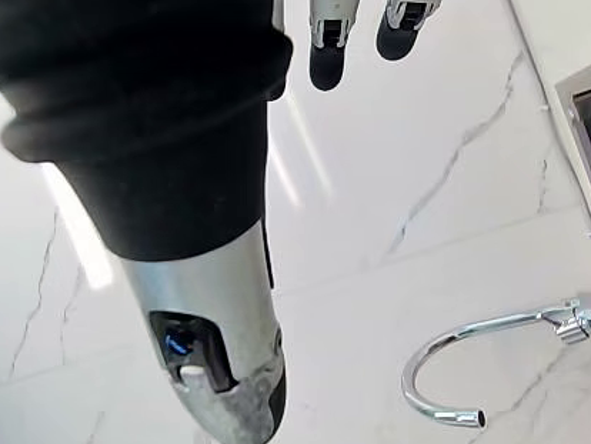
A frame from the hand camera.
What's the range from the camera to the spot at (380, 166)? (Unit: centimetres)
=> 73.1cm
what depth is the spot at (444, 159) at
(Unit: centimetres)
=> 70.4cm
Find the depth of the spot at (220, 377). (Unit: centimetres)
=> 7.2cm
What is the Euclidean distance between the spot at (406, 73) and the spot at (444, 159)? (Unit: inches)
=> 5.9in
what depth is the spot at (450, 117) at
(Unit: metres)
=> 0.695m
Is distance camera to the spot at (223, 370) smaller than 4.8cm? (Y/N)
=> N
